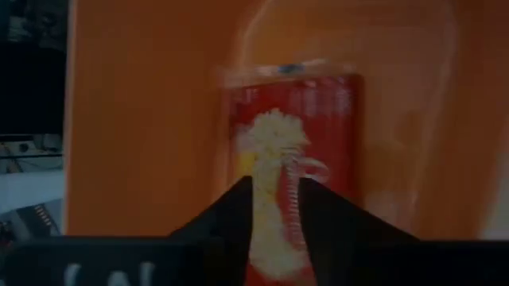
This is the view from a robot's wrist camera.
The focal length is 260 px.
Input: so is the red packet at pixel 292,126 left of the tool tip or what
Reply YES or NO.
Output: NO
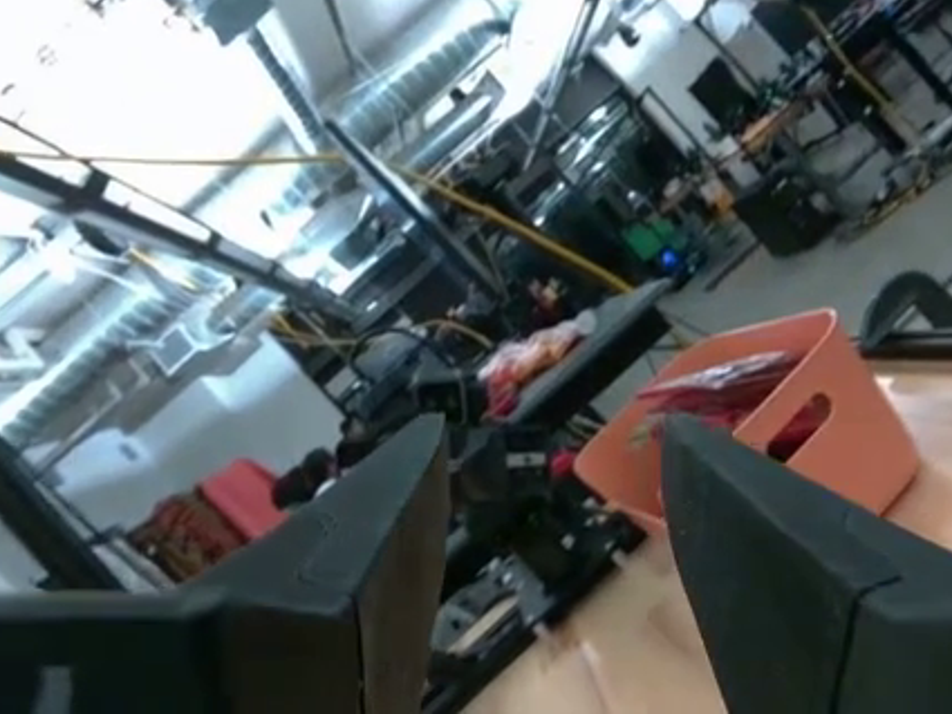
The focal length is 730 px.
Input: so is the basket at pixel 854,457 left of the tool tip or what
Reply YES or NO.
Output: NO
